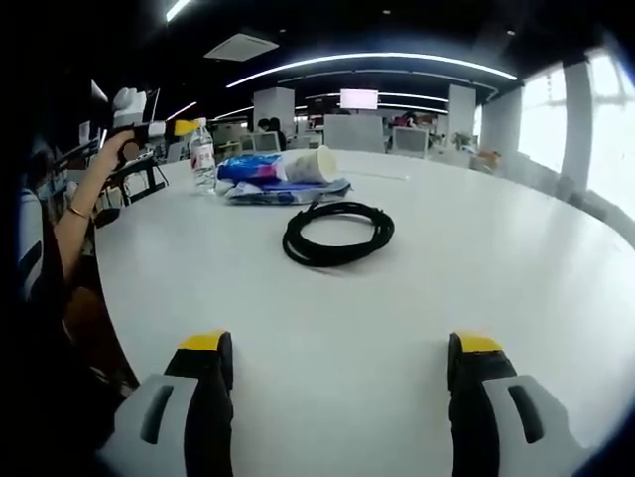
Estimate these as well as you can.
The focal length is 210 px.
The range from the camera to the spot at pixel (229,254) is 0.207m.
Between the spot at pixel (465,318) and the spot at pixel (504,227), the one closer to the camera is the spot at pixel (465,318).
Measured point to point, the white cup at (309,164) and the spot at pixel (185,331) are 0.327m apart.
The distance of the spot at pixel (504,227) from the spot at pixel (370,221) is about 0.245m.
